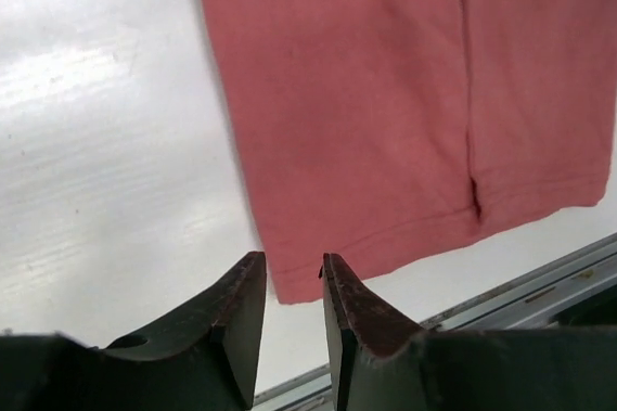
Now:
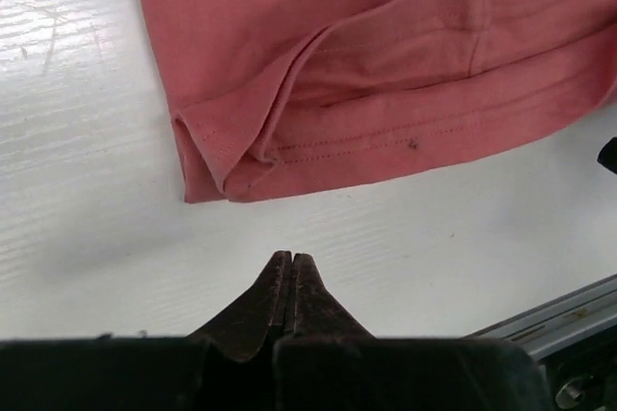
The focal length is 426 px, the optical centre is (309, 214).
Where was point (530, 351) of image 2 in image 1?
[543, 311]
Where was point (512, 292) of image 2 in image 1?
[522, 254]
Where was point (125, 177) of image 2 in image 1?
[191, 155]
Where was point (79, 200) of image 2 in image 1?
[155, 175]
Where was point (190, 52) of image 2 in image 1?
[242, 50]
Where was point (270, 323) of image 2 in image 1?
on the gripper
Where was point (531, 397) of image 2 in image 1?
on the gripper
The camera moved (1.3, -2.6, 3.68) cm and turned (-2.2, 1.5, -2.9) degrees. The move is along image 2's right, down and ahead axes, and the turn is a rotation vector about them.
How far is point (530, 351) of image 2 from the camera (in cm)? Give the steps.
In image 1: (543, 311)
Lens distortion: small
Corrected for the turn = (543, 311) rotated by (2.2, -1.5, 2.9) degrees = (522, 304)
Parallax in y = 304 − 351 = -47 px
Pixels from centre = 304 − 214 = 90 px
Depth = (focal length × move down − pixels from centre × move ahead) ÷ parallax = (426 × (-2.6) − 90 × 3.68) ÷ (-47) = (-1107.6 − 331.2) ÷ (-47) = -1438.8 ÷ (-47) = 30.6 cm
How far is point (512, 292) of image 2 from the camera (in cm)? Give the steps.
In image 1: (522, 254)
Lens distortion: small
Corrected for the turn = (522, 254) rotated by (2.2, -1.5, 2.9) degrees = (506, 247)
Parallax in y = 247 − 292 = -45 px
Pixels from centre = 247 − 214 = 33 px
Depth = (focal length × move down − pixels from centre × move ahead) ÷ parallax = (426 × (-2.6) − 33 × 3.68) ÷ (-45) = (-1107.6 − 121.44) ÷ (-45) = -1229.04 ÷ (-45) = 27.3 cm
